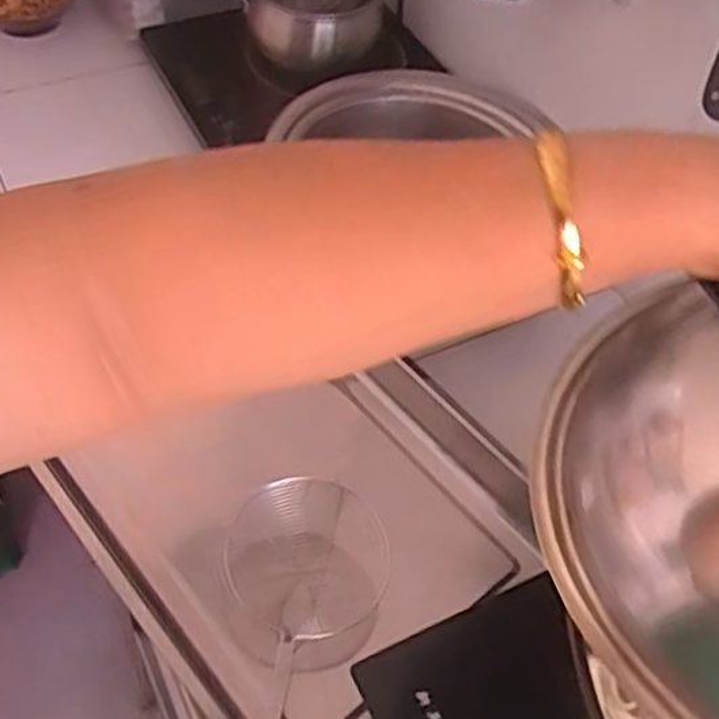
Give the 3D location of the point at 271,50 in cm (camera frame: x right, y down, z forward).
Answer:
(-12.1, -42.0, 113.7)

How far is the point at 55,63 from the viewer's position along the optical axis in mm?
1184

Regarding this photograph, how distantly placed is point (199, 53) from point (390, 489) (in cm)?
71.4

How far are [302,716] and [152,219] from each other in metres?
0.555

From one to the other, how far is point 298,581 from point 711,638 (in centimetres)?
39.7

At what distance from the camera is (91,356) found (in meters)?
0.256

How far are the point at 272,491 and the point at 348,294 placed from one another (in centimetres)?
48.9

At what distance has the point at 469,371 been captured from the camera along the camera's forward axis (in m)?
0.944

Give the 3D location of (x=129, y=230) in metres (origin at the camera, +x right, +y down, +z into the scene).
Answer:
(-0.071, -0.040, 0.257)

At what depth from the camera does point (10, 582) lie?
1387mm

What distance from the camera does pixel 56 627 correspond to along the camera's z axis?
1.368 metres

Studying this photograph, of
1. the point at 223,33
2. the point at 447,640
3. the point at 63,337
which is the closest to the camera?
the point at 63,337

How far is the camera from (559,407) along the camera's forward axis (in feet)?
1.550

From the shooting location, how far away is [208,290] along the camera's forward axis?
10.16 inches

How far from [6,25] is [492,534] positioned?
3.164ft

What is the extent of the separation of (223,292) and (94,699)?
1249 millimetres

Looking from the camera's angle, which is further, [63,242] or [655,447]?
[655,447]

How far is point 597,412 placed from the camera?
0.482 metres

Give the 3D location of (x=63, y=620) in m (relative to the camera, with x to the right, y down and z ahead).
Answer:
(-0.486, 0.427, 1.377)

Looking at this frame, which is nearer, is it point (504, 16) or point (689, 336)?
point (689, 336)

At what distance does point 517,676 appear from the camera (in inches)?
26.93

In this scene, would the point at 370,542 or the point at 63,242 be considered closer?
the point at 63,242

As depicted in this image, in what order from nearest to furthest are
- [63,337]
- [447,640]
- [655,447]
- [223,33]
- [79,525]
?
1. [63,337]
2. [655,447]
3. [447,640]
4. [79,525]
5. [223,33]
